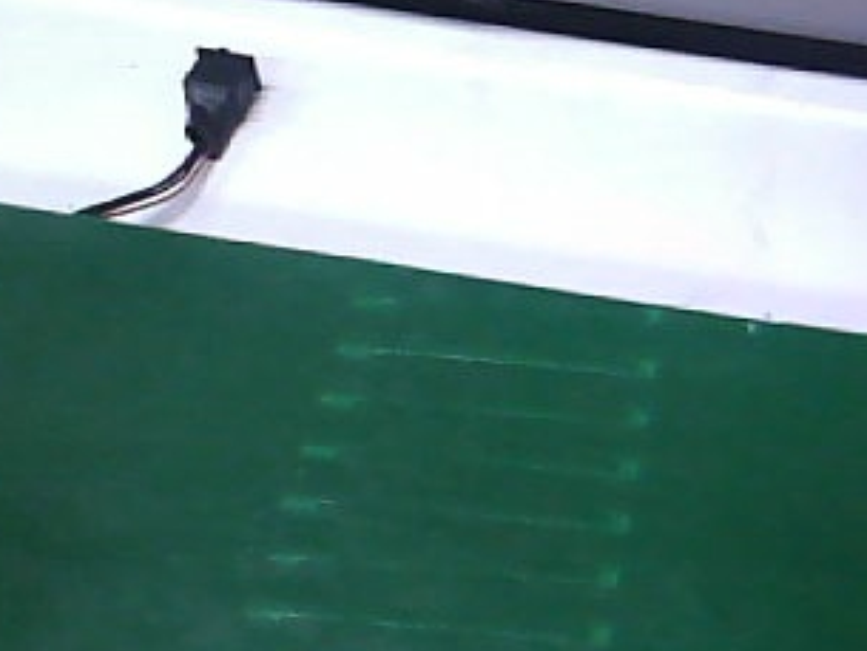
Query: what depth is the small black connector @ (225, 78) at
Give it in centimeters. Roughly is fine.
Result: The estimated depth of the small black connector @ (225, 78) from the camera is 48 centimeters.
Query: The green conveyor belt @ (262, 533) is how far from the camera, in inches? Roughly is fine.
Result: Looking through the camera, the green conveyor belt @ (262, 533) is about 13 inches away.
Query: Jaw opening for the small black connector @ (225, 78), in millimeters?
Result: The real-world width of the small black connector @ (225, 78) is close to 22 millimeters.
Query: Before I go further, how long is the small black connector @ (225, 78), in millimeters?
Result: The actual length of the small black connector @ (225, 78) is close to 34 millimeters.
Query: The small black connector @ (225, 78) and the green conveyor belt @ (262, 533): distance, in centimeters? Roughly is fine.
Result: A straight line from the small black connector @ (225, 78) to the green conveyor belt @ (262, 533) would be 23 centimeters long.
